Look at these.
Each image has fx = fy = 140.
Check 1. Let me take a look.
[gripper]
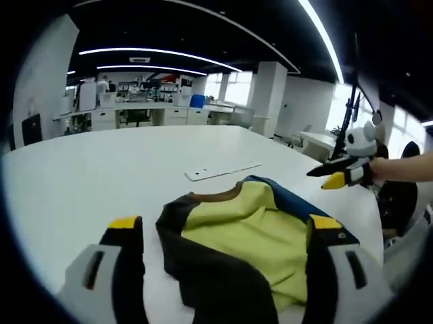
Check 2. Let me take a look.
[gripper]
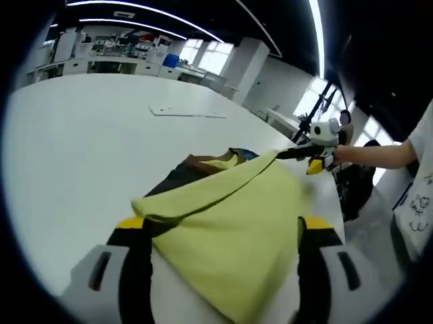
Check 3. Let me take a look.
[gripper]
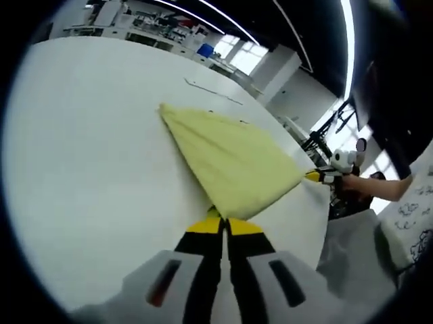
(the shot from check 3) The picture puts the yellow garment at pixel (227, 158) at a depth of 8.7in.
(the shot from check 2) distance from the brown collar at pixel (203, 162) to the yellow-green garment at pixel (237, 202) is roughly 3.5in
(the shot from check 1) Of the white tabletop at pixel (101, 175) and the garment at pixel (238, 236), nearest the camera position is the garment.
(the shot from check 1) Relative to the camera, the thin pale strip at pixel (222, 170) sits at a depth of 17.6in.
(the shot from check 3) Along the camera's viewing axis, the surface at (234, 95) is 25.9in out.
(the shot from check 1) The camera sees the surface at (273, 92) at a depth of 153.6in.
